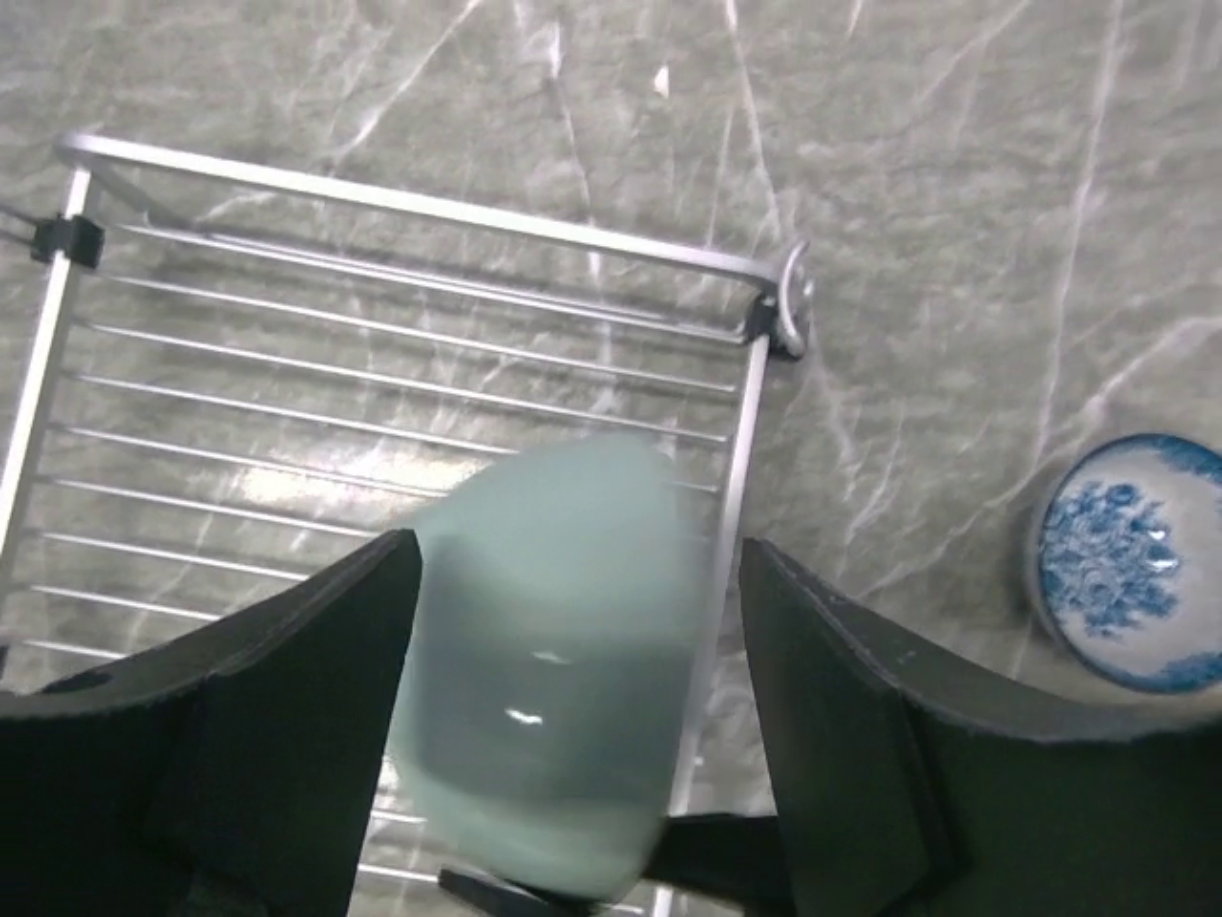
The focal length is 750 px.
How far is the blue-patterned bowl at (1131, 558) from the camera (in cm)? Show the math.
Physical size ≈ 11.7 cm
Edge pixels: (1122, 438), (1122, 686)
Apparent size = 686 − 438 = 248 px
Distance from the camera = focal length × physical size ÷ apparent size = 750 × 11.7 ÷ 248 = 35.4 cm
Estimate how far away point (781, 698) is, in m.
0.124
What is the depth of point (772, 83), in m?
0.404
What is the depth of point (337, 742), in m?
0.115
